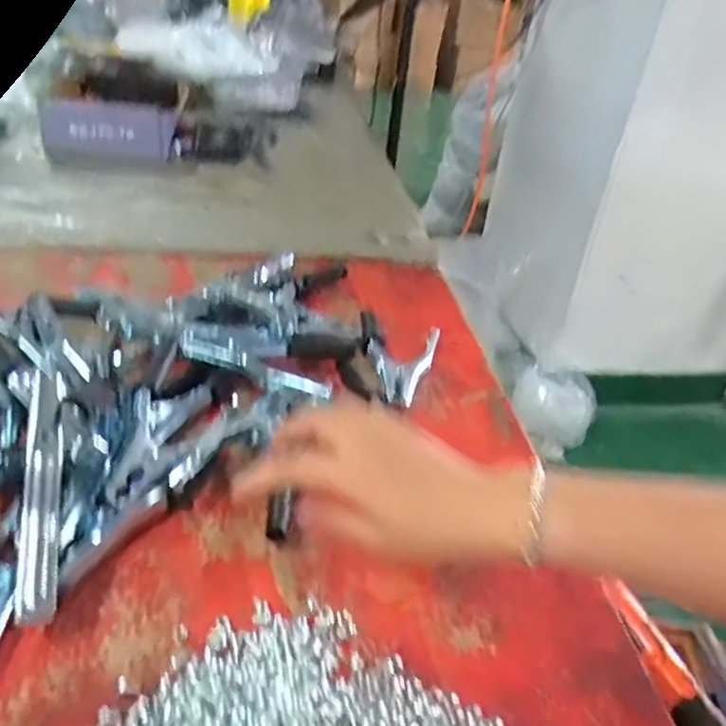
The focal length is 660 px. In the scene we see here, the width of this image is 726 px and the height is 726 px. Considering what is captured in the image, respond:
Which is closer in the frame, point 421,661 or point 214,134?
point 421,661

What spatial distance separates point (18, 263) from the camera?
0.715 m

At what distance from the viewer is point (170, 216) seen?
36.80 inches

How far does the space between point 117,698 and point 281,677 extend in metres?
0.086

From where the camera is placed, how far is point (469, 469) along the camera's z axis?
391 millimetres

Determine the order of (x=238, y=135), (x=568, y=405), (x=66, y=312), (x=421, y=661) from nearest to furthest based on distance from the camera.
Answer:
(x=421, y=661) → (x=66, y=312) → (x=238, y=135) → (x=568, y=405)

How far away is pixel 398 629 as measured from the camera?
1.320 ft

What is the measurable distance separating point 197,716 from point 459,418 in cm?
32.9

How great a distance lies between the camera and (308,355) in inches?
24.16

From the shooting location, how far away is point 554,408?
1.831 metres

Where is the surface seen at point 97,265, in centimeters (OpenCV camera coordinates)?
(-31.3, -11.4, 77.3)

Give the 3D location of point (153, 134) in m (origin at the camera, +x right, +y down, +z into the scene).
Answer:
(-0.333, -0.363, 1.040)

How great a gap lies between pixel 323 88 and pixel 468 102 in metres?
0.960

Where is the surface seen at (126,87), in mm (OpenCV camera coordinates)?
(-487, -566, 1350)

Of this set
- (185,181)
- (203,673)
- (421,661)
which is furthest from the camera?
(185,181)

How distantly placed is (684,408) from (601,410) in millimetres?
253

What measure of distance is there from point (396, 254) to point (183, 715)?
0.640 meters

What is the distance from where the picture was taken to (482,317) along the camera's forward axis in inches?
71.51

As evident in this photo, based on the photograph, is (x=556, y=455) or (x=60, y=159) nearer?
(x=60, y=159)

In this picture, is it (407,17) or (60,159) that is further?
(407,17)

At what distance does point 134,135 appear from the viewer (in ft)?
3.376

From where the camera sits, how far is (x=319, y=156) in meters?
1.194

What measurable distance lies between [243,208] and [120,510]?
0.576m
